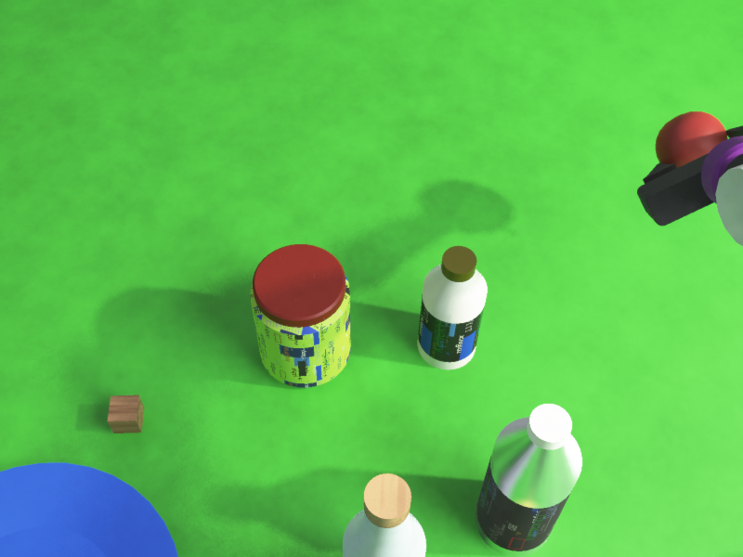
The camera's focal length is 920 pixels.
<question>For the cube, is its width over 0.01 m? Yes or no?</question>
<answer>yes</answer>
<question>For the jar, is its width over 0.056 m? Yes or no?</question>
<answer>yes</answer>
<question>Report the depth value at the bottle at (527, 481). Roughly is fine. Tell me briefly.</question>
<answer>It's 0.68 m away.</answer>
<question>What's the distance between the cube at (125, 414) and the jar at (302, 315)? Roughly is fine. Tell me briefly.</question>
<answer>Roughly 0.20 m.</answer>
